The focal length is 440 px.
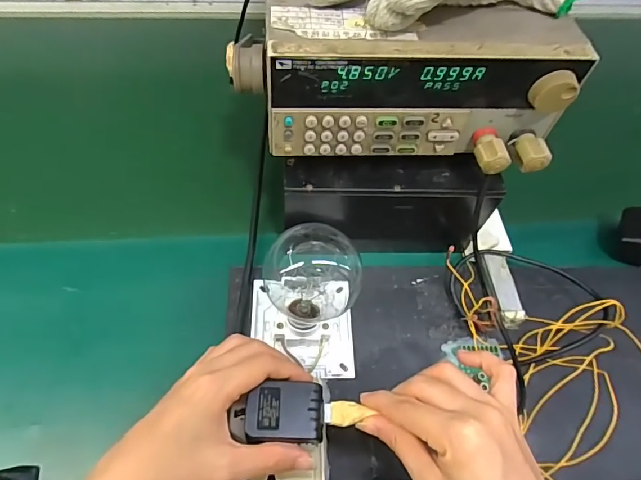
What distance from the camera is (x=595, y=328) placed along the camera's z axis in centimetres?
37.9

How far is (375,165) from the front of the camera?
1.189 ft

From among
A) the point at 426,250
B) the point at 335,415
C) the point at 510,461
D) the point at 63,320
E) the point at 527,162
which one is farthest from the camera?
the point at 426,250

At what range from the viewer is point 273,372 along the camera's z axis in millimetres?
282

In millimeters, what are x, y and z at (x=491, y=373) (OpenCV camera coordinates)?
(104, 81, 276)

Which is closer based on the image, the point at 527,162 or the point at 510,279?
the point at 527,162

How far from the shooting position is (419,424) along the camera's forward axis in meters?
0.248

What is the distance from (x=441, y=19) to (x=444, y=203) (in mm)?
175

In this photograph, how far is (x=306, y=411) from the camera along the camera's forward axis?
280 millimetres

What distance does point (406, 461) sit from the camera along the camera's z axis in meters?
0.261

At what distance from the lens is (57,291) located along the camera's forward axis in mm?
387

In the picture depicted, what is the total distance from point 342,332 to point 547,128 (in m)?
0.231

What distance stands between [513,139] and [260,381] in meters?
0.254

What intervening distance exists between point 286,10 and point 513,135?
19.2cm

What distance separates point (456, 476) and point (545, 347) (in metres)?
0.189

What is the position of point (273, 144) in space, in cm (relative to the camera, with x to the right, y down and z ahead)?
(-3.5, -7.2, 32.2)

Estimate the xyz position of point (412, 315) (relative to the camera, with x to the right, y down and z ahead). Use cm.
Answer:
(8.4, 6.8, 40.7)

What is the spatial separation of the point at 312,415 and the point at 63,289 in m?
0.260

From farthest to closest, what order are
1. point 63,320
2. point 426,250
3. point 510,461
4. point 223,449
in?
point 426,250 → point 63,320 → point 223,449 → point 510,461

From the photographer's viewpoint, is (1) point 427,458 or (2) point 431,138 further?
(2) point 431,138

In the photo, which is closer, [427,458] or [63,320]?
[427,458]

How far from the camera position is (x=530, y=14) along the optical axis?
0.995ft

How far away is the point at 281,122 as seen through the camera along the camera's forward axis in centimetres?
30.5
